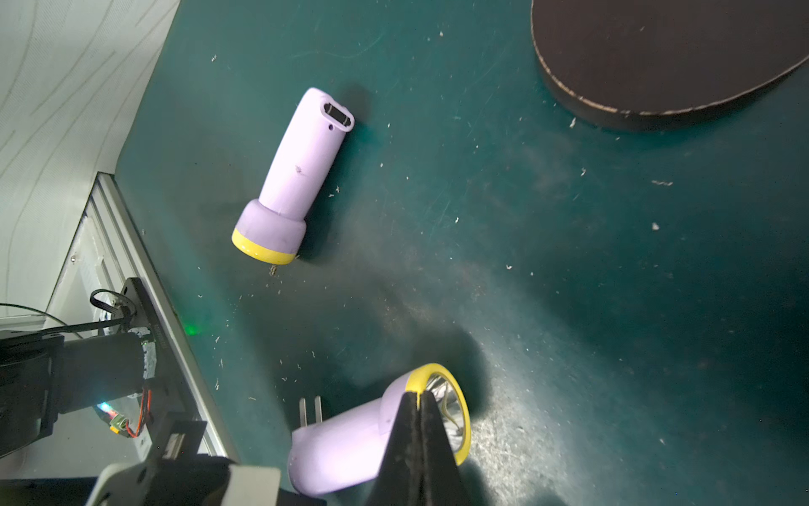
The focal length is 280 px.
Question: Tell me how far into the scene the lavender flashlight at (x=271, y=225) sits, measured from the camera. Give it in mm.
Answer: The lavender flashlight at (x=271, y=225) lies at roughly 204 mm from the camera.

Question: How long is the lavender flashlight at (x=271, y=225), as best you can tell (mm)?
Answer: The maximum extent of the lavender flashlight at (x=271, y=225) is roughly 118 mm.

